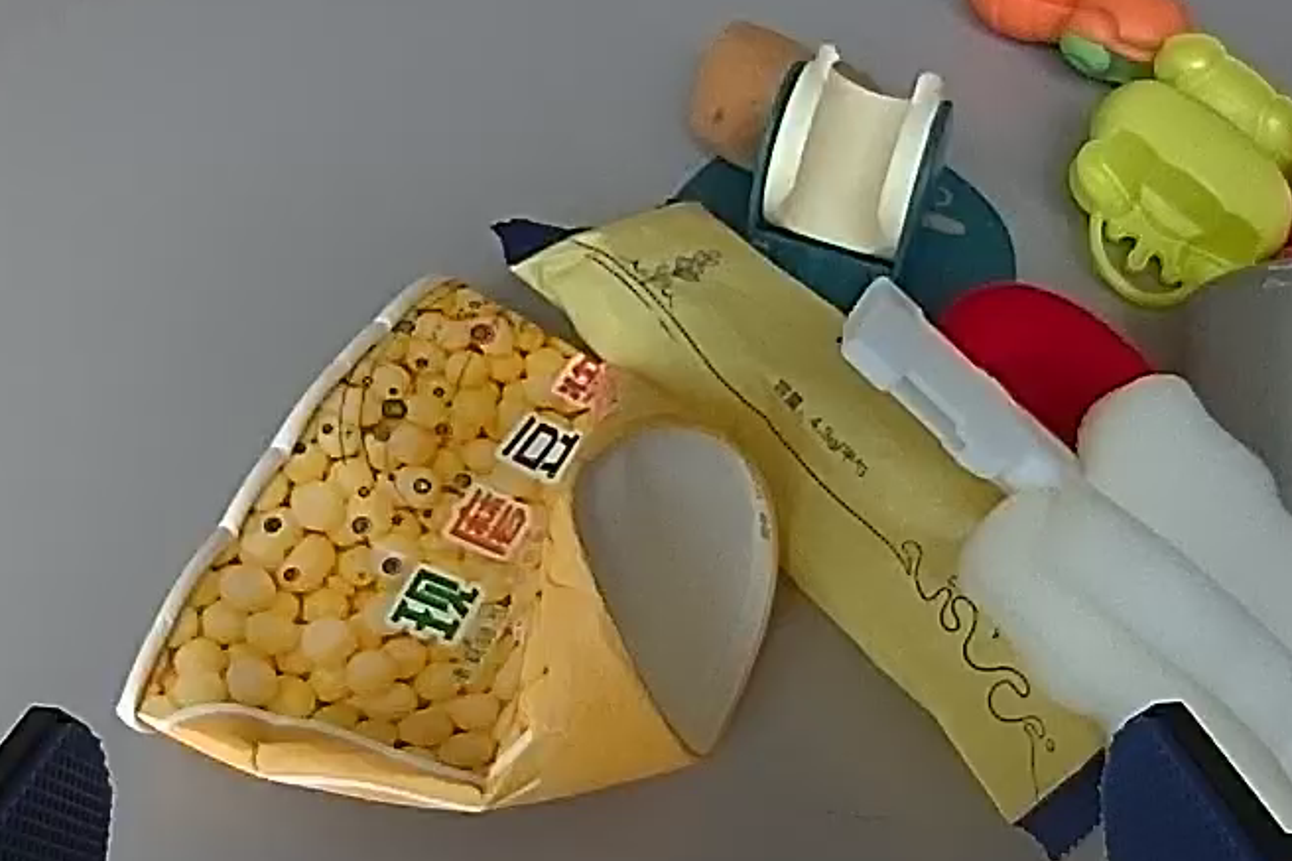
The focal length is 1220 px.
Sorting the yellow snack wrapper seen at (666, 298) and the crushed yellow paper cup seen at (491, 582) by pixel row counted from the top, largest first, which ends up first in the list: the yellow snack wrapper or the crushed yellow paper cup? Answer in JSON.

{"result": "the crushed yellow paper cup"}

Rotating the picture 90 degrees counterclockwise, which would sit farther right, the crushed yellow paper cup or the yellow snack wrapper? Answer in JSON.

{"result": "the crushed yellow paper cup"}

